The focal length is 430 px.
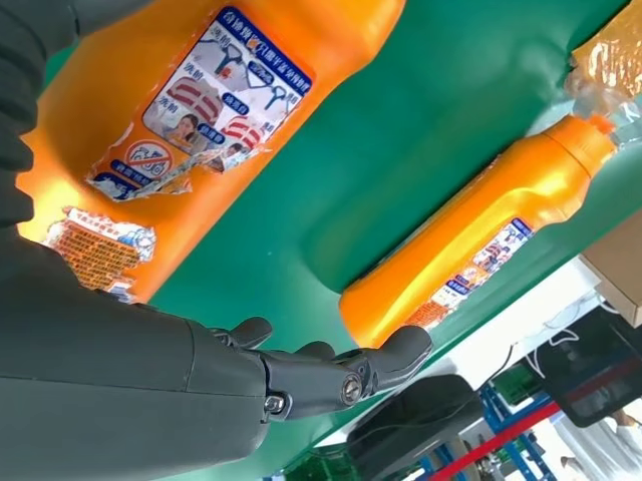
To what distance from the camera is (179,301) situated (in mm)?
324

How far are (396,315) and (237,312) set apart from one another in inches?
5.30

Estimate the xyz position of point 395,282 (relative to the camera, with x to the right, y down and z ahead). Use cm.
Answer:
(6.3, 3.5, 36.2)

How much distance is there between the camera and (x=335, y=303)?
42.4 centimetres

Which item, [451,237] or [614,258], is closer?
[451,237]

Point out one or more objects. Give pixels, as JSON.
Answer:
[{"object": "bottle", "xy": [203, 91]}]

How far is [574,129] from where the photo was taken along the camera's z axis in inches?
12.51

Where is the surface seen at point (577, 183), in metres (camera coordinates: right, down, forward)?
(0.193, -0.043, 0.321)

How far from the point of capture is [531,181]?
321 millimetres

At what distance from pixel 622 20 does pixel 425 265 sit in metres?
0.220

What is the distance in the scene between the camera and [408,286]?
355 millimetres

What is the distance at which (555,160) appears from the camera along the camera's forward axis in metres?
0.317

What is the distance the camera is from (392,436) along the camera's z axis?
74.1 cm

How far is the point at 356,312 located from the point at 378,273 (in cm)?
3.9

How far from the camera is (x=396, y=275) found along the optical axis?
0.363 m

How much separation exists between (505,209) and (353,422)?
55.3 centimetres
